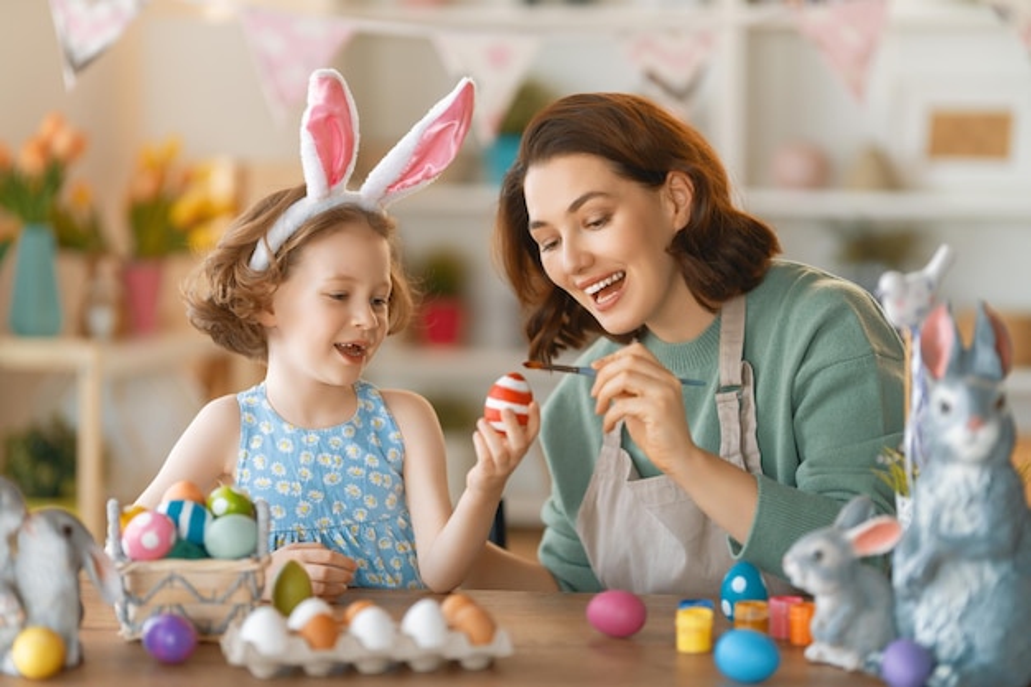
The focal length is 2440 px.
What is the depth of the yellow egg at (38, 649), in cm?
224.4
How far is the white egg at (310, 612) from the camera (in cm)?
226.6
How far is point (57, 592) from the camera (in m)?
2.275
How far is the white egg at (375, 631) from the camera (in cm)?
225.0
